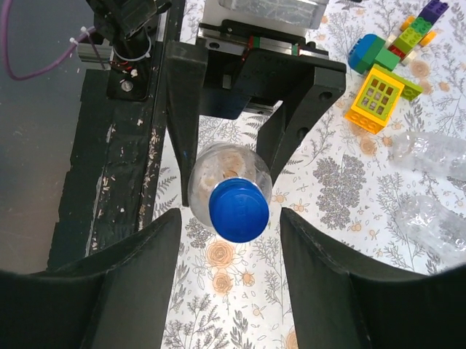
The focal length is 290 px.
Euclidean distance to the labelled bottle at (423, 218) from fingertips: 45 cm.
